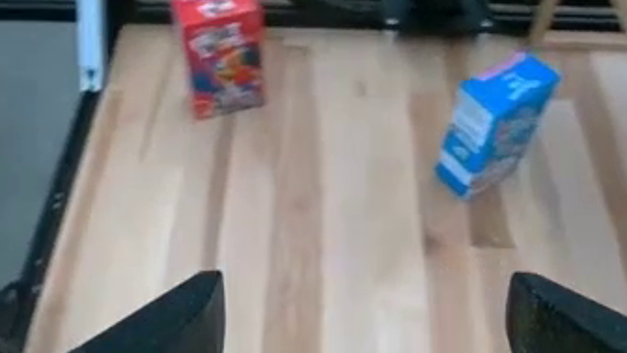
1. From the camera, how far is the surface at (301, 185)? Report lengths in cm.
58.0 centimetres.
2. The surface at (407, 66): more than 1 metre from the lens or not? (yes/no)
No.
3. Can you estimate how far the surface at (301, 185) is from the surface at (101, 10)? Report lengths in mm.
296 millimetres.
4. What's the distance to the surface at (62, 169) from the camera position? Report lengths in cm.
58.5 centimetres.
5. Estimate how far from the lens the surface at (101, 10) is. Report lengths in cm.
65.4 centimetres.
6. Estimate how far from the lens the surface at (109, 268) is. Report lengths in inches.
20.5 inches.
